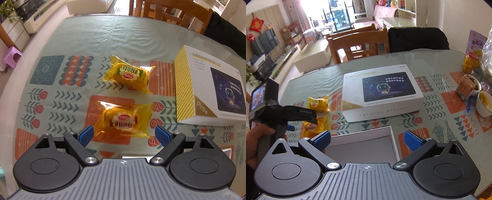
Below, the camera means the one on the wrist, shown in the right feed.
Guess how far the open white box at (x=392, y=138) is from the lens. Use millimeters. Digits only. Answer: 270
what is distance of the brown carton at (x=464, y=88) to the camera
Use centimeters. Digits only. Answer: 32.2
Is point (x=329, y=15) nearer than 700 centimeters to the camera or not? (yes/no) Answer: Yes.
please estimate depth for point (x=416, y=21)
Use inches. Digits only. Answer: 38.3
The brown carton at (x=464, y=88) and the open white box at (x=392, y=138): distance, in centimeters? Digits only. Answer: 34.9
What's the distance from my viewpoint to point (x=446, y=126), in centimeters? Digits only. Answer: 31.4
